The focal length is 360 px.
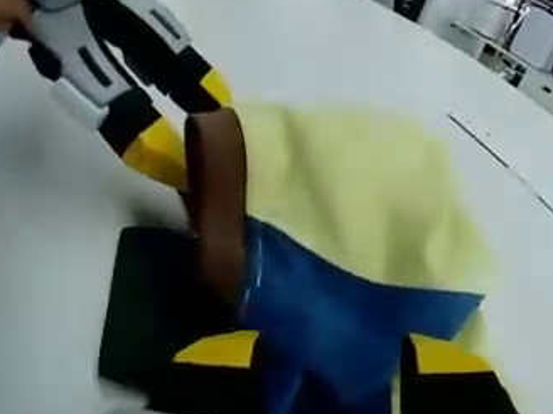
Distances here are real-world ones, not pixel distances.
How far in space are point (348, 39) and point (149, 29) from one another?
509 mm

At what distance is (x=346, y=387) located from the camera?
0.114 meters

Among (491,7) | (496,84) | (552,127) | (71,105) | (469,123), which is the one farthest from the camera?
(491,7)

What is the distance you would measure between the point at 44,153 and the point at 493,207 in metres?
0.369

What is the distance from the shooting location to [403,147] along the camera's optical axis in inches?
7.39

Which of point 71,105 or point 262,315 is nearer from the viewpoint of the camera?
point 262,315

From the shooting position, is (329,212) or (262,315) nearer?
(262,315)

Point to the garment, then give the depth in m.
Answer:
(358,226), 0.159 m

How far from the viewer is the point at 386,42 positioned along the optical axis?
0.680m

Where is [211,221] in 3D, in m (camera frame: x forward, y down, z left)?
(0.138, 0.006, 0.025)

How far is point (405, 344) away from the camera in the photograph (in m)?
0.107

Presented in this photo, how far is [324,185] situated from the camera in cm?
16.0

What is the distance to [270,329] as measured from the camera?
12.1 centimetres

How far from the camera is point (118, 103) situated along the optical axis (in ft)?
0.504

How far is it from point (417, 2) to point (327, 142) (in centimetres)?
270.4

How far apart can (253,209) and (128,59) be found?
13.0 centimetres

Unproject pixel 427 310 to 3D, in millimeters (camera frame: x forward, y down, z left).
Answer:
(141, 47, -64)

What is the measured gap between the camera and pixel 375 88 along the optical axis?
0.433 metres
